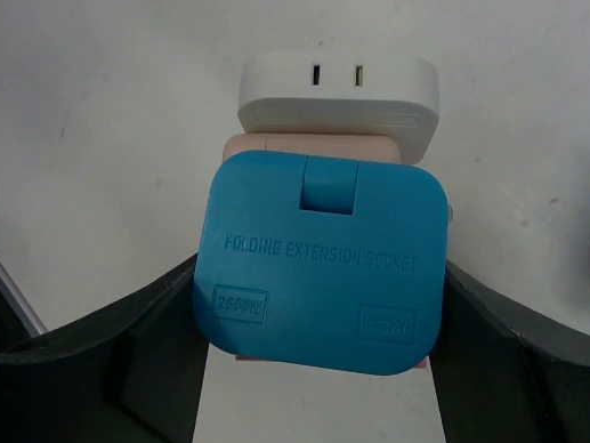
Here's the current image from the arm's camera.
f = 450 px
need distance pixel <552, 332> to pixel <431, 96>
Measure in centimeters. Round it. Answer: 8 cm
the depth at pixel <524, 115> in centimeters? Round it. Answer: 23 cm
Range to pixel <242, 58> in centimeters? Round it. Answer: 29 cm
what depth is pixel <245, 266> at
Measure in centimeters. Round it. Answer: 12 cm
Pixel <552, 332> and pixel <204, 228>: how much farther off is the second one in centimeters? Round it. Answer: 4 cm
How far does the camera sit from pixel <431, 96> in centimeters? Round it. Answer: 13 cm
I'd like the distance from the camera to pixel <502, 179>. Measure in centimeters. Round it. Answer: 23 cm
